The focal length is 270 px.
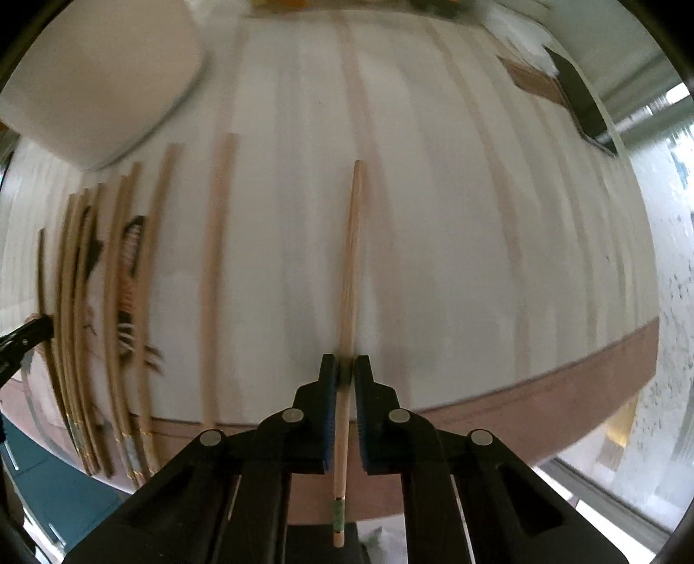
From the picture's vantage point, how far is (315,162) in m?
0.13

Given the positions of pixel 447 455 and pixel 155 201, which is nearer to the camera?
pixel 447 455

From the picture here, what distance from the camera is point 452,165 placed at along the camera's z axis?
0.13 metres

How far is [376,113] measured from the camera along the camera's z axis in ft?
0.43

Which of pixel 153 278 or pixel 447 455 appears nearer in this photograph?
pixel 447 455

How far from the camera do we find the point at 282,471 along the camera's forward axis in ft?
0.17

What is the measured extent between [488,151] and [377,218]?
0.09 meters

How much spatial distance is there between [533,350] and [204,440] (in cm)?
17.0

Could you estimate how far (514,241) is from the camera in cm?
13.1

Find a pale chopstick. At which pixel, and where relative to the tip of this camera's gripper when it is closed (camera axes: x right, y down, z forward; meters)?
(349, 260), offset (0.001, -0.053, -0.003)

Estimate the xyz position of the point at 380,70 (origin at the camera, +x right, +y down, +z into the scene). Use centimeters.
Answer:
(2.4, -15.0, 13.1)

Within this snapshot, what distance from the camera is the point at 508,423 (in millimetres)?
130

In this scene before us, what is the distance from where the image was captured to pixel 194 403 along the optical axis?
0.409ft

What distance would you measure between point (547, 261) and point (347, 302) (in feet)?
0.42

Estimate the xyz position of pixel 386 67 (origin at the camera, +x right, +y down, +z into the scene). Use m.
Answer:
(0.028, -0.154, 0.131)

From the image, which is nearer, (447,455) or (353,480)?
(447,455)

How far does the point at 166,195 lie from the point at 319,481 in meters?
0.19

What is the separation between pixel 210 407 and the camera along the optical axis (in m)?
0.12
